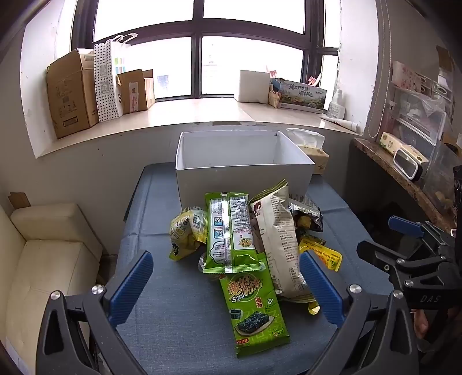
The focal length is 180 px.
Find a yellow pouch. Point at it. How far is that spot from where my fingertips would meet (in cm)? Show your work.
Where the fingertips would meet: pixel (227, 246), depth: about 13.1 cm
Yellow pouch: pixel (188, 228), depth: about 28.2 cm
Forward = object depth - fingertip depth = 28.2 - 13.1 = 15.1 cm
Right of the fingertips: about -6.4 cm
Down from the fingertips: about 1.2 cm
Straight-line distance = sqrt(forward^2 + right^2 + down^2) = sqrt(15.1^2 + (-6.4)^2 + 1.2^2) = 16.4 cm
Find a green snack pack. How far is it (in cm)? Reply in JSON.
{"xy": [259, 327], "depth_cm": 19.3}
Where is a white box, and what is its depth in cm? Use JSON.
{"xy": [204, 170], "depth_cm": 31.1}
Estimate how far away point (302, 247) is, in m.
0.294
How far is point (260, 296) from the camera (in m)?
0.220
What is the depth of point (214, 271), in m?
0.233
